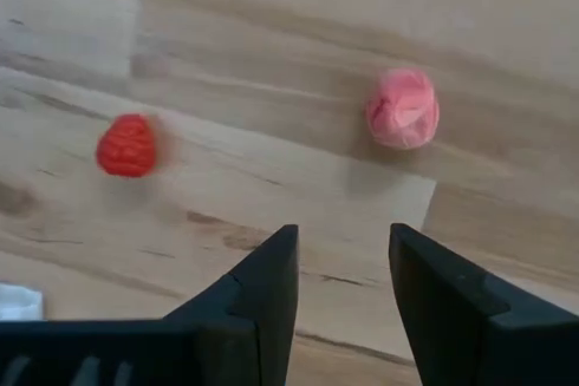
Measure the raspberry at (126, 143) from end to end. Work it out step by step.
True size ≈ 2.7 cm
Edges: (126, 115), (126, 176)
Size in the image = 176 − 115 = 61 px
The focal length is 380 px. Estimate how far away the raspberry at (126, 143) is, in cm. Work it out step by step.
Depth = focal length × true size ÷ size in the image = 380 × 2.7 ÷ 61 = 16.8 cm
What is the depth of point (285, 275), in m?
0.079
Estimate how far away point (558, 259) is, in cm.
16.3
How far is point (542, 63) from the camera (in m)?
0.148
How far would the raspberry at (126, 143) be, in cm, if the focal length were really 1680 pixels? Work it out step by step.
Depth = focal length × true size ÷ size in the image = 1680 × 2.7 ÷ 61 = 74.4 cm
